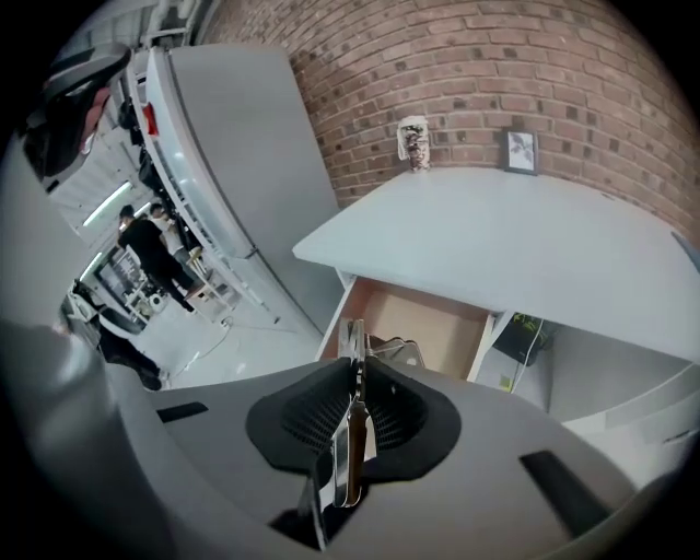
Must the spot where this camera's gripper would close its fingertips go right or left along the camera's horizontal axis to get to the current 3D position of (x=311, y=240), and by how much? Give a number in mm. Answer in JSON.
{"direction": "left", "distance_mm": 75}

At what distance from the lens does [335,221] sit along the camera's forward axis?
1.072ft

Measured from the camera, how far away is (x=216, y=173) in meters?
0.362

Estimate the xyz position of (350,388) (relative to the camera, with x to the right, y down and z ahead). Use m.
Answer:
(-0.004, 0.075, 0.102)

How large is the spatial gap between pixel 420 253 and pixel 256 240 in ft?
1.872

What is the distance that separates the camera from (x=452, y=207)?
0.244 metres

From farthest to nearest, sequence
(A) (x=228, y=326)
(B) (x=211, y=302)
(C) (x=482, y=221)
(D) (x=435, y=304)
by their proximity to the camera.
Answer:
(B) (x=211, y=302)
(A) (x=228, y=326)
(D) (x=435, y=304)
(C) (x=482, y=221)

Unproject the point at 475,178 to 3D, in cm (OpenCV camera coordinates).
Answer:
(31.7, -26.8, 34.3)

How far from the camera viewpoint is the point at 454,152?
17.46 inches

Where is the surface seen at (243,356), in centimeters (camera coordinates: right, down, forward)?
(-86.5, 59.0, 105.8)

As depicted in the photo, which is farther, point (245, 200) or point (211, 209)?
point (245, 200)

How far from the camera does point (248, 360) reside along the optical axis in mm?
1017

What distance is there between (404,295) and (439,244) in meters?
0.231

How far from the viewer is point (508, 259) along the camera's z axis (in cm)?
13.3

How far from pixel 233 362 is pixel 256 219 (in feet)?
3.837

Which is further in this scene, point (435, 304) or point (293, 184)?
point (293, 184)

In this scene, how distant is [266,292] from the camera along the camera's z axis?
722 millimetres

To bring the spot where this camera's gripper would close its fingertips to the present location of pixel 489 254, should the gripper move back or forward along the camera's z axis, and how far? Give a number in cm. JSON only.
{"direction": "forward", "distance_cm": 3.9}

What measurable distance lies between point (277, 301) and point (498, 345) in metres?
1.112

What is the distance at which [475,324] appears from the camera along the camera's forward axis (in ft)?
0.982

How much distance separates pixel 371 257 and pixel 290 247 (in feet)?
1.830

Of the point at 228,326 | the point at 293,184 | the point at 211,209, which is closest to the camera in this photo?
the point at 211,209

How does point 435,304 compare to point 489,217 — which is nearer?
point 489,217

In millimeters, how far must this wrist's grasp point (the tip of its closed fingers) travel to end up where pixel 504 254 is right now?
185

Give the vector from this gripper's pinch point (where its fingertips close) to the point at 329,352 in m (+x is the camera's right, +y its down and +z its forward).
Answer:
(-0.053, 0.115, 0.250)

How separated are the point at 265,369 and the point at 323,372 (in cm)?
117.5

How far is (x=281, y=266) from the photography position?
645 millimetres
